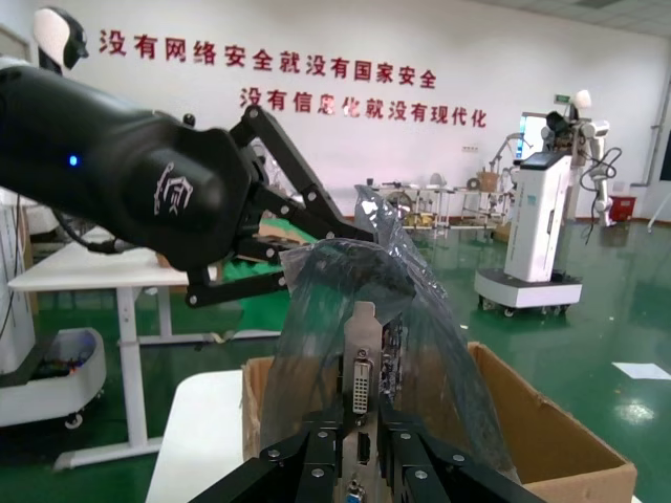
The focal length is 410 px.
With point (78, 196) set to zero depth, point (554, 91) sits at 5.77m.
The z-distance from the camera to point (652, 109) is 6.27m.
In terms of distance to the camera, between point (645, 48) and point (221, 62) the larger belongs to point (645, 48).
